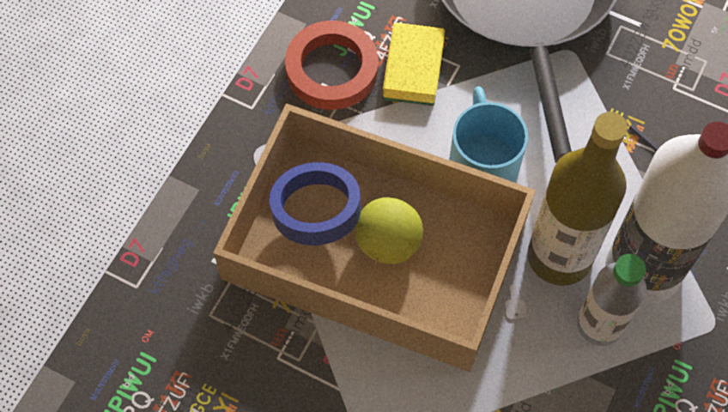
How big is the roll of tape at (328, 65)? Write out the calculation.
Physical size ≈ 11.1 cm
Edge pixels: (286, 65), (377, 65)
Size in pixels = 377 − 286 = 91 px
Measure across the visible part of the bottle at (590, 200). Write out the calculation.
Physical size ≈ 7.3 cm
Edge pixels: (548, 186), (618, 209)
Size in pixels = √((618 − 548)² + (209 − 186)²) = 74 px
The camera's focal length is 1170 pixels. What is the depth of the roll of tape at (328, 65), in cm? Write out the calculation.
Depth = focal length × physical size / size in pixels = 1170 × 11.1 / 91 = 142.7 cm
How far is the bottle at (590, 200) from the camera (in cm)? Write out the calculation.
Depth = focal length × physical size / size in pixels = 1170 × 7.3 / 74 = 115.4 cm
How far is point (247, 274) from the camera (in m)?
1.284
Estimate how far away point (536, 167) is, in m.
1.396
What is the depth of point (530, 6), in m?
1.491
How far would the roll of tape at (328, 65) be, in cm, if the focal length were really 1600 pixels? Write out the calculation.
Depth = focal length × physical size / size in pixels = 1600 × 11.1 / 91 = 195.2 cm
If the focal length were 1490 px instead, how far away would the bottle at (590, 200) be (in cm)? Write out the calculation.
Depth = focal length × physical size / size in pixels = 1490 × 7.3 / 74 = 147.0 cm
